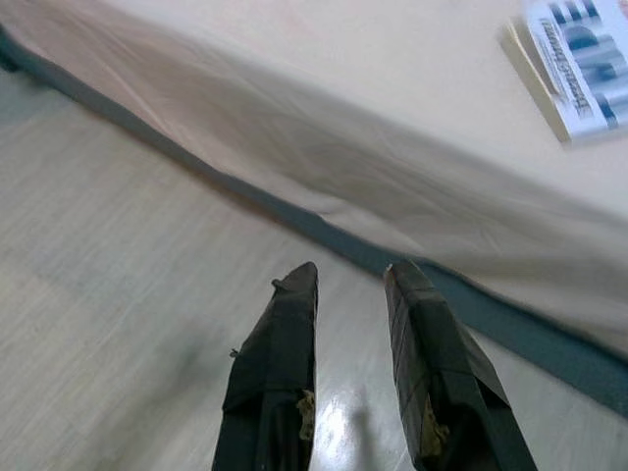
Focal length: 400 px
> Is the camera more than 80 cm away from the point at (245, 57)?
no
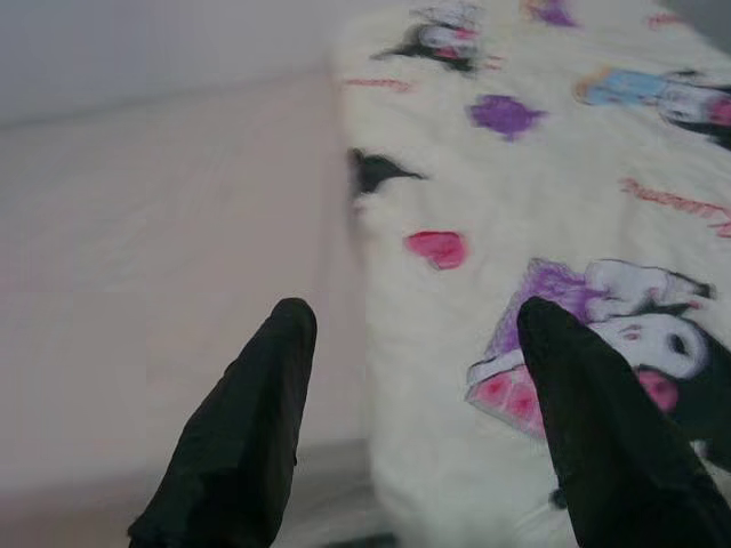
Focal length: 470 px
> Is the camera more than 110 cm away from the point at (440, 304)?
no
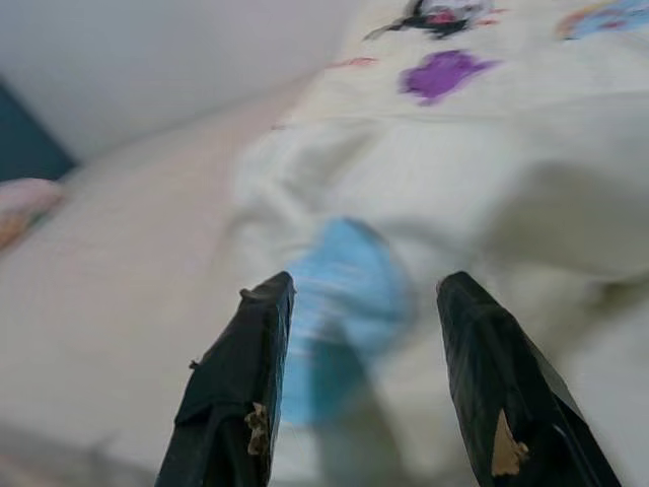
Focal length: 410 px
> Is the camera more than 20 cm away from the point at (482, 328)?
no
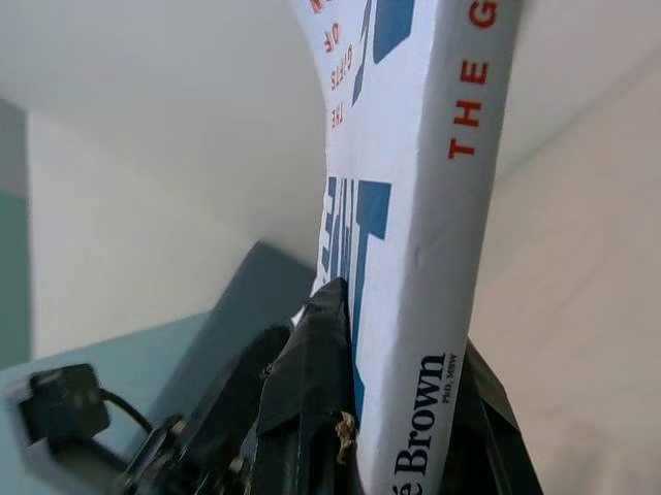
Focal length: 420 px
> Is the camera more than 5 cm away from the point at (380, 53)?
yes
